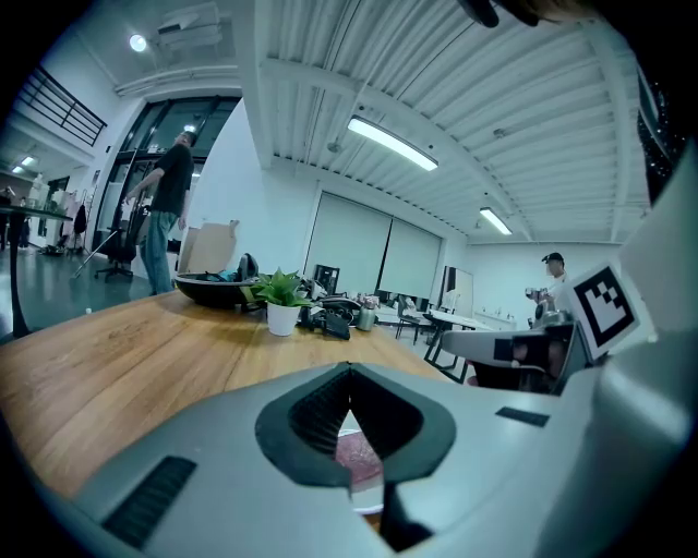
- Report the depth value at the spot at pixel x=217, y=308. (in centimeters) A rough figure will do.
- 52 centimeters
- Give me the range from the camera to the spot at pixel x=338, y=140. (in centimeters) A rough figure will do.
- 169 centimeters
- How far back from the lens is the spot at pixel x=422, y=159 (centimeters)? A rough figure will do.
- 161 centimeters
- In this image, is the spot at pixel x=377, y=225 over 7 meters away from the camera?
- no
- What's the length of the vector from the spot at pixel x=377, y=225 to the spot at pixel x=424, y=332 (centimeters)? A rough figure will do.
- 254 centimeters
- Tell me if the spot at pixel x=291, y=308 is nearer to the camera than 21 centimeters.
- no
